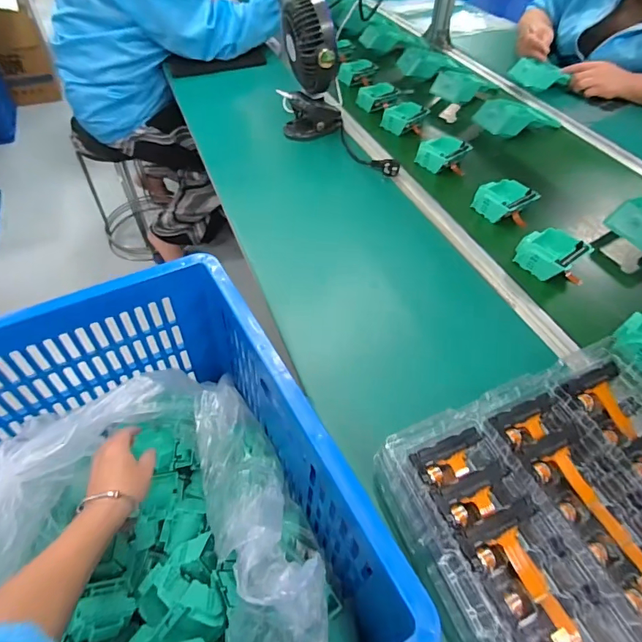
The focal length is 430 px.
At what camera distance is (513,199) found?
71.0 centimetres

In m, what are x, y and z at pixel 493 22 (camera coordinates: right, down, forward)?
(0.659, -1.142, 1.593)

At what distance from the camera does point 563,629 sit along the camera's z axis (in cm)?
31.6

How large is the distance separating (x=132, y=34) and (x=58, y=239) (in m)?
1.114

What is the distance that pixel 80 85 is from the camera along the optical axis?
1.173 metres

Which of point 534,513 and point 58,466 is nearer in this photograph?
point 534,513

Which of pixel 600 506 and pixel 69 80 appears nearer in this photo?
pixel 600 506

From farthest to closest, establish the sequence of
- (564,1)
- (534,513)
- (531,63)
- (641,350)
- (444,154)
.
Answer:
1. (564,1)
2. (531,63)
3. (444,154)
4. (641,350)
5. (534,513)

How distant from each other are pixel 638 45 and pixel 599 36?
0.093m

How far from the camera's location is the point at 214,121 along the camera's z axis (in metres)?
1.079

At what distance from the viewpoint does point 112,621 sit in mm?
556

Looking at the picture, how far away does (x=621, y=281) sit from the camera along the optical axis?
0.658 metres

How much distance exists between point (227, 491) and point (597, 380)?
0.417m

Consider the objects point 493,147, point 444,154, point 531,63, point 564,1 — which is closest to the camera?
point 444,154

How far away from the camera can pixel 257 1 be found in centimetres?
110.4

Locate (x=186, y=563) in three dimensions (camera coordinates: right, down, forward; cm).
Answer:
(-18.7, 33.5, 60.1)

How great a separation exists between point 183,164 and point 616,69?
125.7 cm

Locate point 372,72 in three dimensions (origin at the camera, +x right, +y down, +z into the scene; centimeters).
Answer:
(13.1, -63.9, 106.9)

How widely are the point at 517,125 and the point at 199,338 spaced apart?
795 millimetres

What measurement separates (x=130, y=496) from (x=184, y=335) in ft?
0.782

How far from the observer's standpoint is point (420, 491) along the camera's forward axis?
0.364m

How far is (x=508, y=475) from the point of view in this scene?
0.366 m

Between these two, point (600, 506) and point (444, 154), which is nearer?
point (600, 506)
